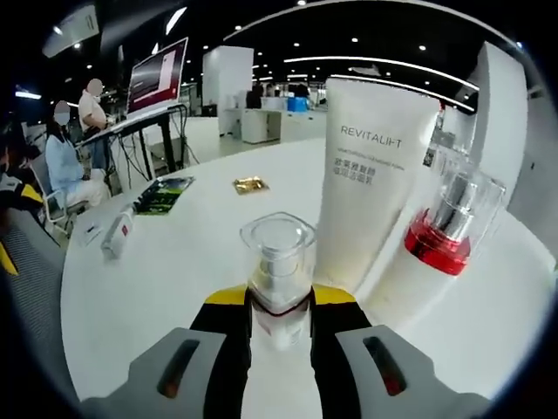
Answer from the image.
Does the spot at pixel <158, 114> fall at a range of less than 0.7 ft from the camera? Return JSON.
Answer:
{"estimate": false}
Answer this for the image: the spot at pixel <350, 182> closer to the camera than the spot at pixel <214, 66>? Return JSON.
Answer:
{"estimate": true}
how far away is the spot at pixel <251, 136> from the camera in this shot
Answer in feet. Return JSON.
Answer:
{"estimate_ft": 11.7}
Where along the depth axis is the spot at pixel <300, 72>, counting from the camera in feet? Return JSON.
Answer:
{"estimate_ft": 15.5}
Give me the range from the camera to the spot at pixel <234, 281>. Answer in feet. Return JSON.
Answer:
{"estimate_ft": 0.6}
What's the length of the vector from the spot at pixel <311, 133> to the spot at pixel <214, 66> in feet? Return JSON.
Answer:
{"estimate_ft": 10.6}
